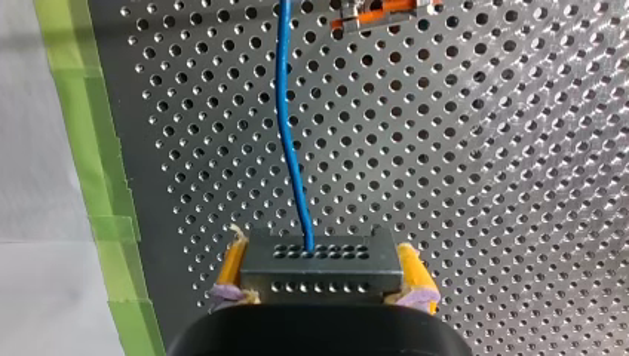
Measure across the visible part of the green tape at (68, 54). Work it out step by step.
Real span ≈ 3.9 cm
Edges: (81, 182), (123, 172)
Span in pixels = √((123 − 81)² + (182 − 172)²) = 43 px
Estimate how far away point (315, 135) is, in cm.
35.5
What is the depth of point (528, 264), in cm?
39.3
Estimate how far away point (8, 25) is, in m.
0.335
